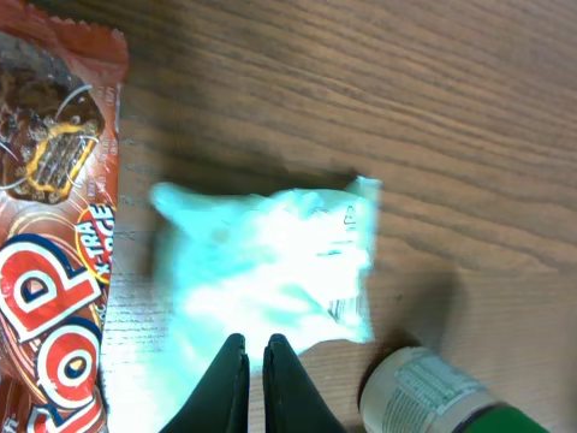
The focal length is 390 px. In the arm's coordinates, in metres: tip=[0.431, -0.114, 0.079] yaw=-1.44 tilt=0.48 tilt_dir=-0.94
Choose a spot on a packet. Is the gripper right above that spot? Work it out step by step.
Packet: at (46, 60)
Going straight down, the gripper lands at: (166, 250)
Gap right in the picture: about -0.040 m
Gap up in the picture: about 0.074 m
Picture right, in the arm's axes = (cos(yaw), sin(yaw)) = (cos(-1.44), sin(-1.44)) = (0.130, -0.991)
Picture up, in the arm's axes = (-sin(yaw), cos(yaw)) = (0.991, 0.130)
Move = gap right * picture right + gap up * picture up = -0.040 * (0.130, -0.991) + 0.074 * (0.991, 0.130) = (0.068, 0.049) m
Target = tip + move = (0.431, -0.114) + (0.068, 0.049) = (0.499, -0.065) m
Length of the move = sqrt(0.068^2 + 0.049^2) = 0.084 m
Lined up (within 0.02 m)? 0.084 >= 0.02, so no
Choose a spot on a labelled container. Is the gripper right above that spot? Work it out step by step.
Labelled container: at (422, 397)
Going straight down, the gripper lands at: (166, 250)
Gap right in the picture: about 0.126 m
Gap up in the picture: about -0.087 m
Picture right, in the arm's axes = (cos(yaw), sin(yaw)) = (cos(-1.44), sin(-1.44)) = (0.130, -0.991)
Picture up, in the arm's axes = (-sin(yaw), cos(yaw)) = (0.991, 0.130)
Move = gap right * picture right + gap up * picture up = 0.126 * (0.130, -0.991) + (-0.087) * (0.991, 0.130) = (-0.070, -0.136) m
Target = tip + move = (0.431, -0.114) + (-0.070, -0.136) = (0.361, -0.250) m
Length of the move = sqrt((-0.070)^2 + (-0.136)^2) = 0.153 m
Lined up (within 0.02 m)? 0.153 >= 0.02, so no
